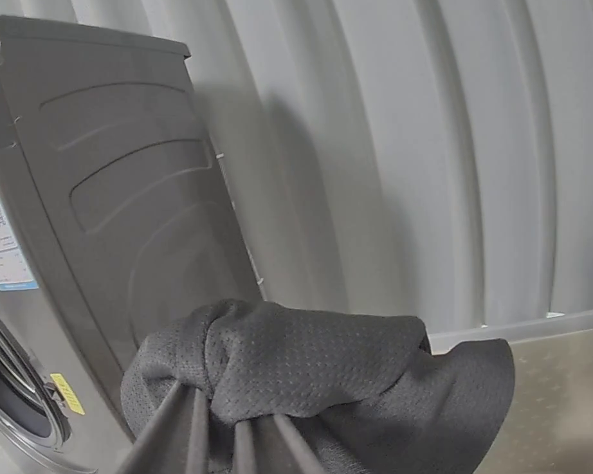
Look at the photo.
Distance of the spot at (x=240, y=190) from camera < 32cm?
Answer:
Nope
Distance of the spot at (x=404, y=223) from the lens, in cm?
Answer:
76.2cm
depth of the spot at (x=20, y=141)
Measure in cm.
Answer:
20.0cm
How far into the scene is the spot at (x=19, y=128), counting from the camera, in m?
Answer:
0.199m
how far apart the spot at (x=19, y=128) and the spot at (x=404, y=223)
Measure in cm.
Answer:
73.2cm
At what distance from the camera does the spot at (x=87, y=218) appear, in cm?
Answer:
26.7cm
